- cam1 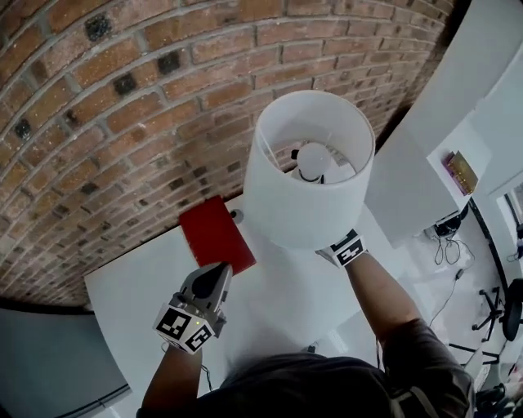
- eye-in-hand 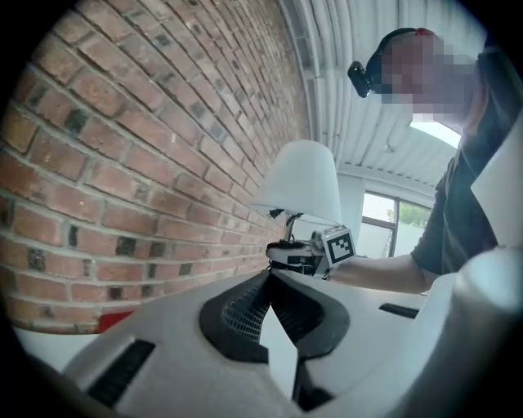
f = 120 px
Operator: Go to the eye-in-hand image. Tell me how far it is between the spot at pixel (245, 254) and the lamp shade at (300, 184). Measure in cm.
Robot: 55.0
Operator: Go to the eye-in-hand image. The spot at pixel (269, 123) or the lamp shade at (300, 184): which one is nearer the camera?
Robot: lamp shade at (300, 184)
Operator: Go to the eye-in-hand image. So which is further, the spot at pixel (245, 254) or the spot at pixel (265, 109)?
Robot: spot at pixel (245, 254)
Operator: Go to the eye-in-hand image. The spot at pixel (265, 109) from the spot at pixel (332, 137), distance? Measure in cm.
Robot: 139.6
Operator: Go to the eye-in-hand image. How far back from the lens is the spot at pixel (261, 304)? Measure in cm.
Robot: 8.8
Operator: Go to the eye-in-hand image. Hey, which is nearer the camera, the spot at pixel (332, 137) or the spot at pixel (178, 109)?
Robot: spot at pixel (178, 109)
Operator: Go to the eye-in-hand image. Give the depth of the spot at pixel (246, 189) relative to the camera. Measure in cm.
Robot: 52.5
